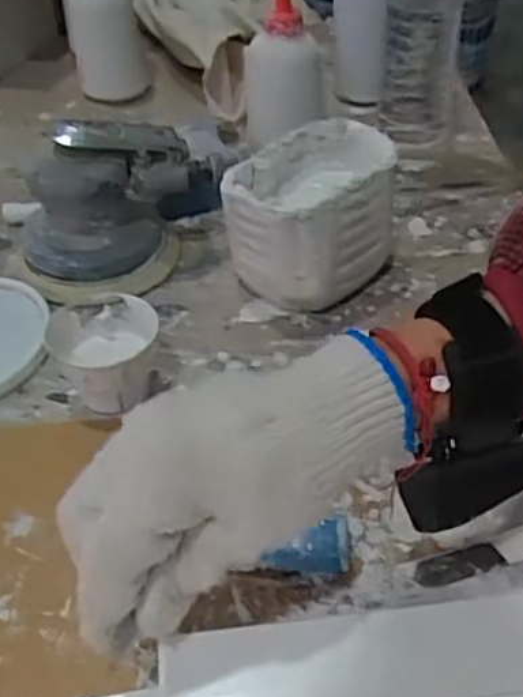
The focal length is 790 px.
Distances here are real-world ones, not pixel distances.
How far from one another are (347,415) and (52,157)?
326mm

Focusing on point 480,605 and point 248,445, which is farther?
point 480,605

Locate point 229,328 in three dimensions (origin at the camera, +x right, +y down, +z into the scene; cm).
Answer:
(-2.1, -1.2, 52.9)

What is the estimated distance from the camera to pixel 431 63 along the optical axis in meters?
0.62

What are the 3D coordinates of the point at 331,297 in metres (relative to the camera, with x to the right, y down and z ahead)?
(0.046, -0.033, 0.525)

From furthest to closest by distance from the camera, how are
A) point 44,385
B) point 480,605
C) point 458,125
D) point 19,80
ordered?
point 19,80, point 458,125, point 44,385, point 480,605

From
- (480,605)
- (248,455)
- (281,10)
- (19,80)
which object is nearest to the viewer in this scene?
(248,455)

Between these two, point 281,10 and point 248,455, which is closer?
point 248,455

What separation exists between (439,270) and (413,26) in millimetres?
177

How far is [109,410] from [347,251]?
0.592ft

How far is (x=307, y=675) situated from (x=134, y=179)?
363 mm

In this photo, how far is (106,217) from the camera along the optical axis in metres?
0.55

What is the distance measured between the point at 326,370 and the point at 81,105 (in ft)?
1.91

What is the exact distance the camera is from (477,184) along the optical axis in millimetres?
642

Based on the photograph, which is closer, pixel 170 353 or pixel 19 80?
pixel 170 353

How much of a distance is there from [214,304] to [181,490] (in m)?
0.30

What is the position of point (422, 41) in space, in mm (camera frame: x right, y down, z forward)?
(120, -225, 607)

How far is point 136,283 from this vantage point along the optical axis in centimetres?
55.6

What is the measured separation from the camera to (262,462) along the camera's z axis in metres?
0.26

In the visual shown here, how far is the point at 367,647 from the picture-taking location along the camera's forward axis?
0.961 ft

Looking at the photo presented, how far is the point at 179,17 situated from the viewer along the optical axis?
85.3cm

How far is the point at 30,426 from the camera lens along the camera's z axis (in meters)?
0.46

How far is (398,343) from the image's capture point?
0.29 metres
